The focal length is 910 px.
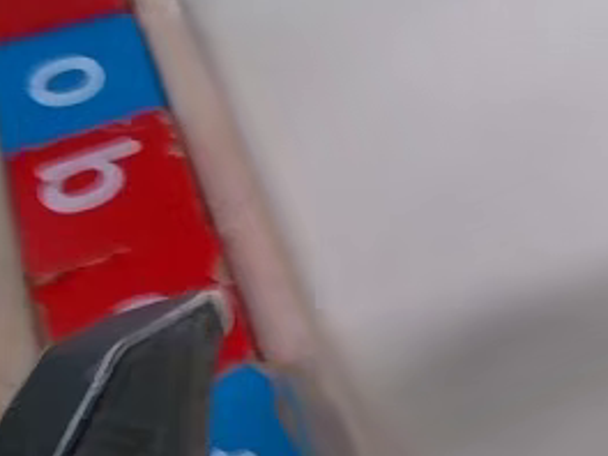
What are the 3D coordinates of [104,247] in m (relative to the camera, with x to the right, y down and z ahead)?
(-0.033, 0.003, 0.161)

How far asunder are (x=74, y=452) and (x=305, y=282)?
0.096 meters

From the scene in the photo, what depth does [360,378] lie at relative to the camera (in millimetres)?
148

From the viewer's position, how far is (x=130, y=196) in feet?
0.550

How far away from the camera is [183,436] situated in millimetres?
89

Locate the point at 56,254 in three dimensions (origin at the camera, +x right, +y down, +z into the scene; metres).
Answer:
(-0.041, 0.005, 0.161)

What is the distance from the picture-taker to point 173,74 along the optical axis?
192 mm

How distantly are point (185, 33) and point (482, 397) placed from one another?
105 mm

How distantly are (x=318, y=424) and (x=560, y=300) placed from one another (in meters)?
0.046

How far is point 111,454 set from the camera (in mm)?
72

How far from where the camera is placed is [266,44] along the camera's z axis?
0.661 ft

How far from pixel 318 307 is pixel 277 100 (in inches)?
2.05

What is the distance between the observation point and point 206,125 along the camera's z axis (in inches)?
7.19

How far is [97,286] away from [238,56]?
6.7 centimetres

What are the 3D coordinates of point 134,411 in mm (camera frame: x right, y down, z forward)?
(-14, 15, 77)

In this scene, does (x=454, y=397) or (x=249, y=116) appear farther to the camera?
(x=249, y=116)

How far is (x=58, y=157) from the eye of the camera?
0.176m

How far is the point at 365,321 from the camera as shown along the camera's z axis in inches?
6.11
